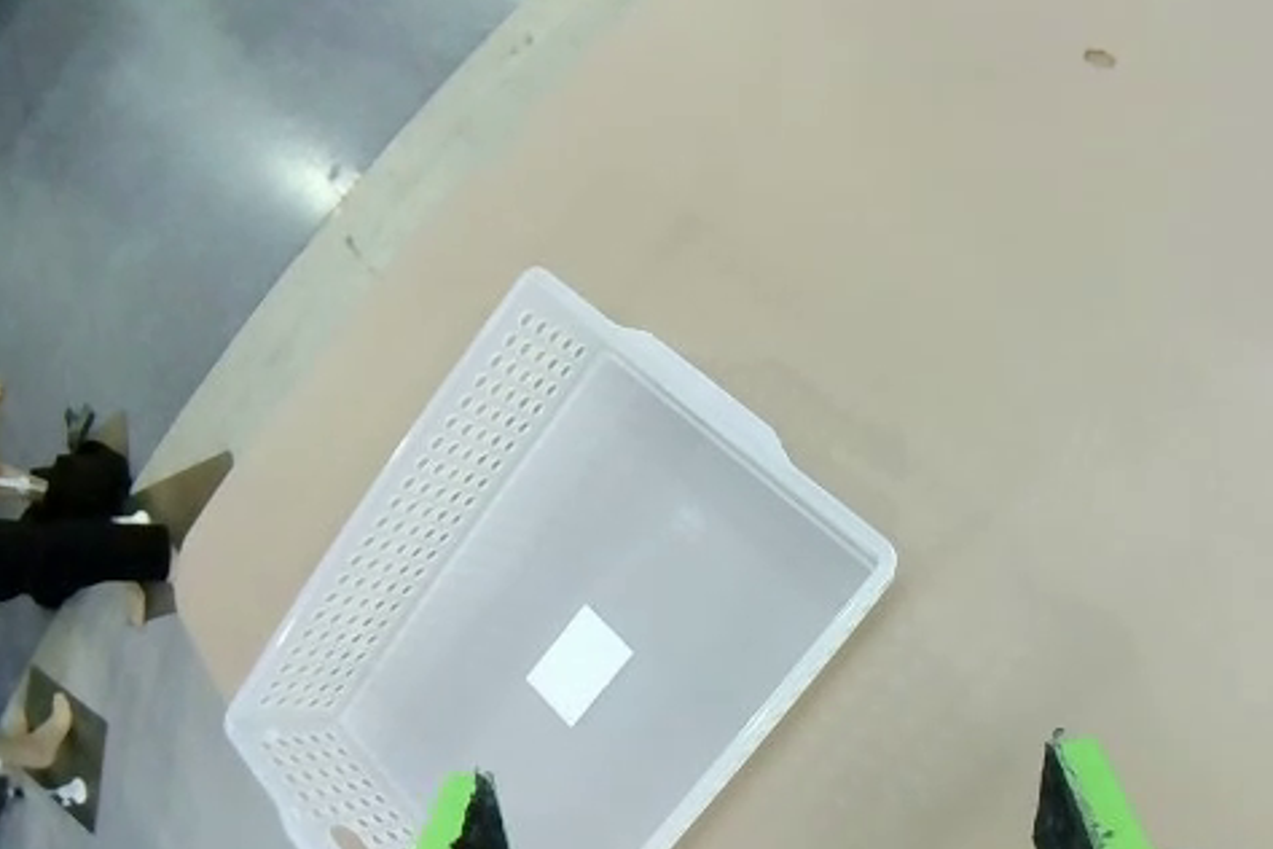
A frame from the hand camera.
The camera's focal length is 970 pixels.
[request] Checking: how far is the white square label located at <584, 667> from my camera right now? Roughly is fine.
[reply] The camera is 47 cm from the white square label located at <584, 667>.
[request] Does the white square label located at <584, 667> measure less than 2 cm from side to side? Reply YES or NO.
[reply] NO.
